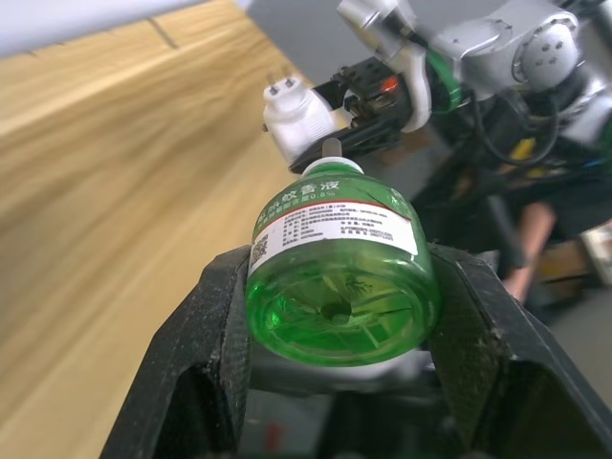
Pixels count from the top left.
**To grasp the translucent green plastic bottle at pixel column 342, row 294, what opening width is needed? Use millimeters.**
about 37 mm

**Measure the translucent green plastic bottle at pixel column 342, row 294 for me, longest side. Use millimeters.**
about 58 mm

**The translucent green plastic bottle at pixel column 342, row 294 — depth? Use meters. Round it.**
about 0.08 m

